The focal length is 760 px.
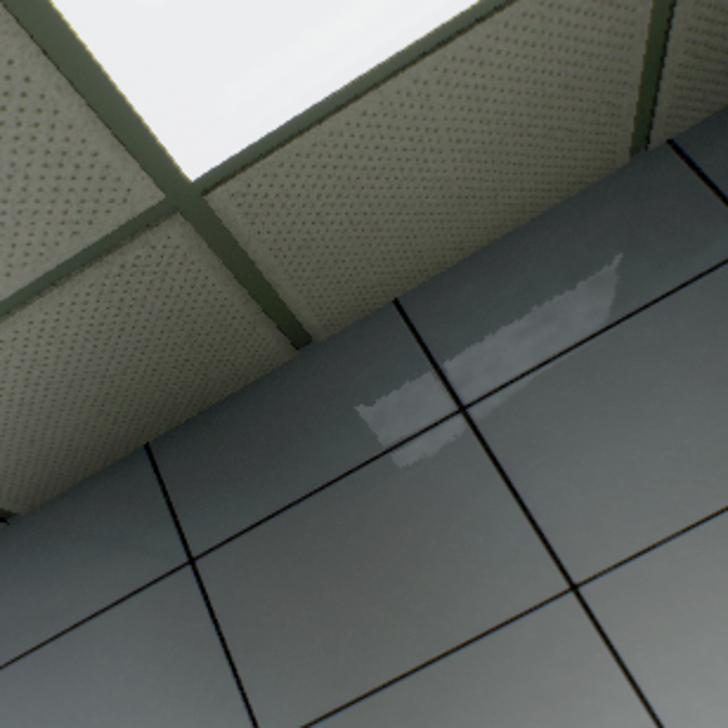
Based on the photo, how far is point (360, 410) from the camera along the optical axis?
2.01 meters

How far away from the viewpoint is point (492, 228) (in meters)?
2.03

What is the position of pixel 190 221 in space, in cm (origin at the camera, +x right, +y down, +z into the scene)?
(-35, -28, 146)

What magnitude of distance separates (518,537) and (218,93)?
1.20 m

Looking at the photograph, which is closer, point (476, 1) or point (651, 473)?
point (476, 1)

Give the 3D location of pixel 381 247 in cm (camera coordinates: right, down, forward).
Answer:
(3, -28, 185)

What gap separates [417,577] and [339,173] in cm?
96

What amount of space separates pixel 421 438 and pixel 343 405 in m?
0.23

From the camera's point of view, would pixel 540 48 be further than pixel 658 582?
No

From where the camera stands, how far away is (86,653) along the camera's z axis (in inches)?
76.5

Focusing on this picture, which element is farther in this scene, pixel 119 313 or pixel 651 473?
pixel 651 473

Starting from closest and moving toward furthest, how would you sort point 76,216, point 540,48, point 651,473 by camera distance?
point 76,216 → point 540,48 → point 651,473

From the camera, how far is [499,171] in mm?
1820

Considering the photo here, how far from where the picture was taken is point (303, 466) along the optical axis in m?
1.99

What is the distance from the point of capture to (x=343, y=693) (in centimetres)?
178

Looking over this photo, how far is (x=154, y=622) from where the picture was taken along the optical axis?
193 centimetres

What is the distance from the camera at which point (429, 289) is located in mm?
2086

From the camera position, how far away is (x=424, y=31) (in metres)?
1.33

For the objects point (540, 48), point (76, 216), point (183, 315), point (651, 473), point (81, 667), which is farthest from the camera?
point (81, 667)

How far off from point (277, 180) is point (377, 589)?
3.29 feet

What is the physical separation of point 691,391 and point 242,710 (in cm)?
131

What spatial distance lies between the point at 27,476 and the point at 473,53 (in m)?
1.50

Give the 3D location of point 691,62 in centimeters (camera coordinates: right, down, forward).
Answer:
(73, -69, 183)
